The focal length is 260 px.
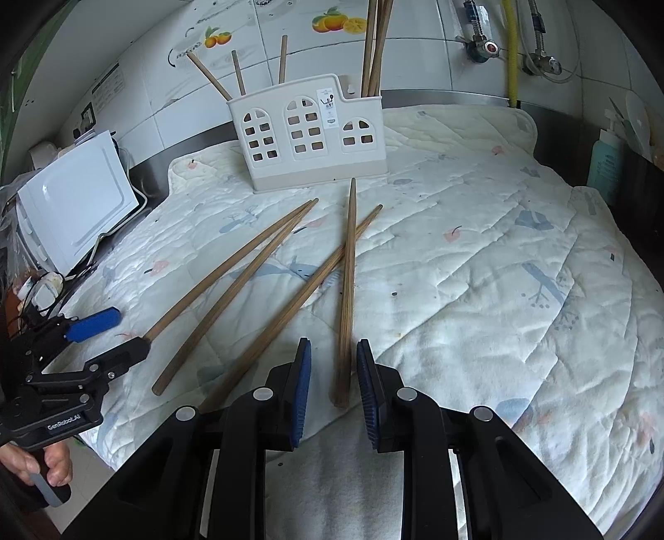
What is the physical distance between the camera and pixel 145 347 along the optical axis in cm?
14.5

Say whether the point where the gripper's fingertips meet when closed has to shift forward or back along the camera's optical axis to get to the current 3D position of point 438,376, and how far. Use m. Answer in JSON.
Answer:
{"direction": "back", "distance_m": 0.022}

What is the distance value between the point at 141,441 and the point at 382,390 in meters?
0.141

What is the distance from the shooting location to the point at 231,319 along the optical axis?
161 mm

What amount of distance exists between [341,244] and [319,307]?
65 millimetres

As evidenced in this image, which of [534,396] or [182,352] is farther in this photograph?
[182,352]

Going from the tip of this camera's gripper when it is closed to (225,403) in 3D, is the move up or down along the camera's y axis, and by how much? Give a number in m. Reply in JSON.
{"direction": "down", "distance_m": 0.026}

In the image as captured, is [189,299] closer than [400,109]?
Yes

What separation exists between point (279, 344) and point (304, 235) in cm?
11.1

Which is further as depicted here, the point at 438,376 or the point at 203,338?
the point at 203,338

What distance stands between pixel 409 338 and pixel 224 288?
0.459 ft

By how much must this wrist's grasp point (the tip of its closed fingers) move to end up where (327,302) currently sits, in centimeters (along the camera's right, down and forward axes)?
(-0.4, -2.5, 2.8)

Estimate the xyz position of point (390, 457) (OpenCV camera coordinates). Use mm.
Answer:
(24, 71, 84)

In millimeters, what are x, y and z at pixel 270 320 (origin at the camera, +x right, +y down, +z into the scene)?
(-38, 24, 155)

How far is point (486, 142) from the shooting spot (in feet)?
1.122

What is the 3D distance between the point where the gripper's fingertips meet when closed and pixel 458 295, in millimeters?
82

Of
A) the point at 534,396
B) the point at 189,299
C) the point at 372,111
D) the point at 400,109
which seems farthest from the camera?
the point at 400,109

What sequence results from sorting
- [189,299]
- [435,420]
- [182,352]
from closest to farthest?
[435,420]
[182,352]
[189,299]

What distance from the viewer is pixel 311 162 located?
0.298 meters

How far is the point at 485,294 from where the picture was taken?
0.445ft

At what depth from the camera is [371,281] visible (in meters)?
0.163

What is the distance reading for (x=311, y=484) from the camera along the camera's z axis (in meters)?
0.079

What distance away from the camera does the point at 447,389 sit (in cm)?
10.1

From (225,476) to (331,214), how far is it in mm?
227

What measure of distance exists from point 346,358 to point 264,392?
0.180 feet

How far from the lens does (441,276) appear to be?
155mm

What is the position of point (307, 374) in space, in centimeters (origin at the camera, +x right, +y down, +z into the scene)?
(-1.0, 4.0, 10.8)
